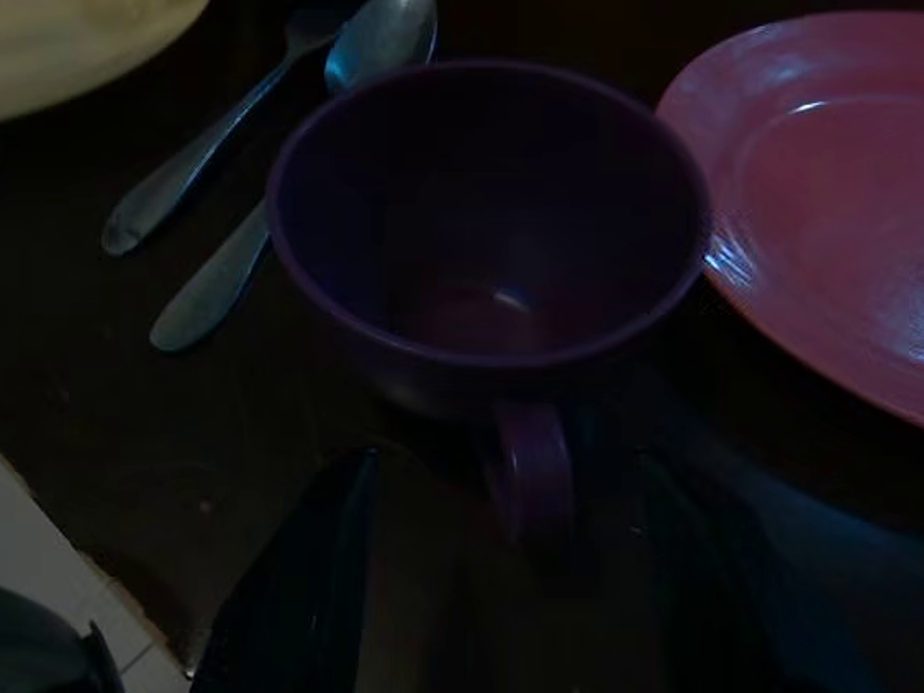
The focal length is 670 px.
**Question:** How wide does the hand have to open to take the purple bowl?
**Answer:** 9.4 centimeters

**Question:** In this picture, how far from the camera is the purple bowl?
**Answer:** 20.3 centimeters

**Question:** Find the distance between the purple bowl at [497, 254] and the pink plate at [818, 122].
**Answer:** 14.8 centimeters

